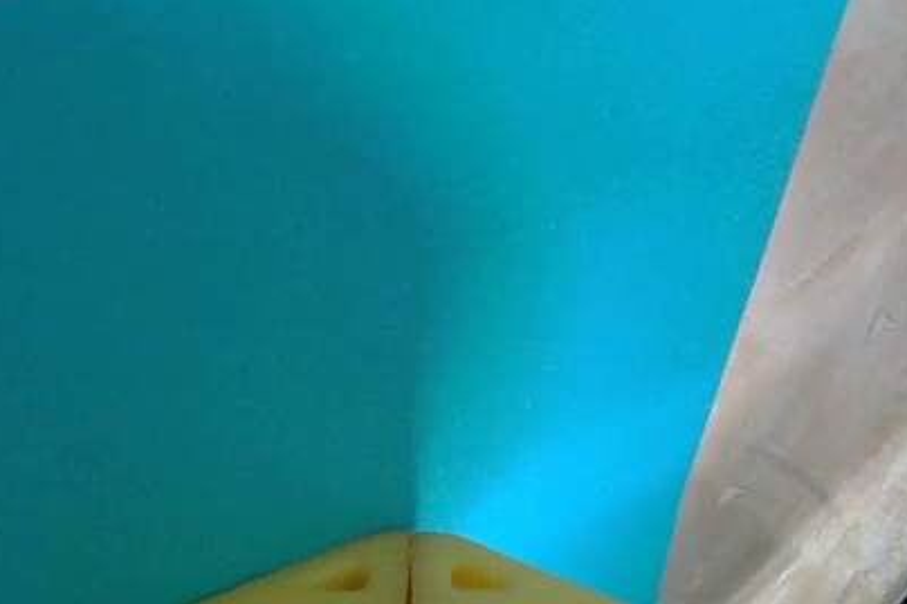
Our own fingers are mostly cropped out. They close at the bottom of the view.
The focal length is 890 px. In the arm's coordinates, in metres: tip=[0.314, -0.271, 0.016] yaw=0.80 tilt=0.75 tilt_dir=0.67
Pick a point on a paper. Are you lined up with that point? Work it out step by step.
Paper: pixel (259, 263)
Going straight down, the gripper lands at: (398, 568)
Error right in the image ≈ -0.014 m
Error up in the image ≈ 0.045 m
Image right, in the arm's axes = (cos(yaw), sin(yaw)) = (cos(0.80), sin(0.80)) = (0.697, 0.717)
Image up, in the arm's axes = (-sin(yaw), cos(yaw)) = (-0.717, 0.697)
Move = error right × image right + error up × image up = -0.014 × (0.697, 0.717) + 0.045 × (-0.717, 0.697) = (-0.042, 0.021) m
Target = tip + move = (0.314, -0.271) + (-0.042, 0.021) = (0.272, -0.250) m
Length of the move = √((-0.042)² + 0.021²) = 0.047 m
Lined up (within 0.02 m)? 0.047 ≥ 0.02, so no
